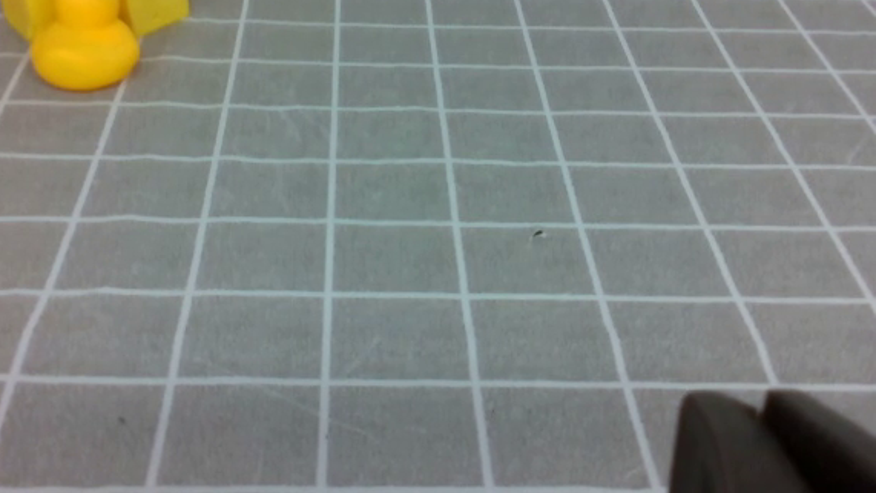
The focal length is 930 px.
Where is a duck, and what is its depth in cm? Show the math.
Position in the image: (86, 51)
Edges: (32, 54), (118, 18)
Span in the image = sqrt((118 - 32)**2 + (54 - 18)**2) = 93 px
Physical span ~ 4.1 cm
Distance = focal length * physical span / span in the image = 930 * 4.1 / 93 = 41.0 cm
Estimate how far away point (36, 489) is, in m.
0.271
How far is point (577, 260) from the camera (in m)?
0.356
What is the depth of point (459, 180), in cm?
38.8
